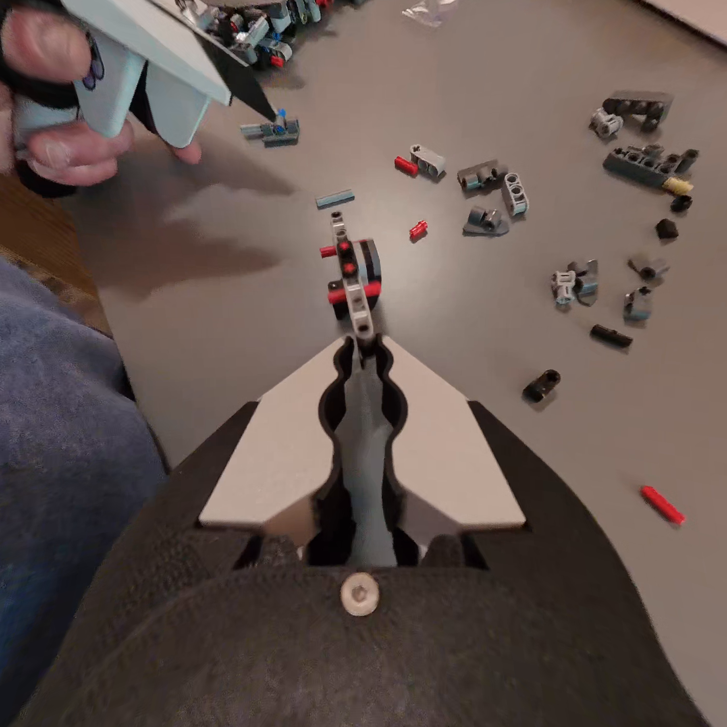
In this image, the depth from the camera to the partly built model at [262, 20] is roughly 22.9 centimeters.
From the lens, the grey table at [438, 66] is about 22.2 centimeters away.
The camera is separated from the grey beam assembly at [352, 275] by 13.5 centimeters.
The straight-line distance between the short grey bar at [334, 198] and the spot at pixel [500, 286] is 11.0 centimeters.
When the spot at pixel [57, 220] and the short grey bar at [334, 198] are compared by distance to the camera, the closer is the short grey bar at [334, 198].
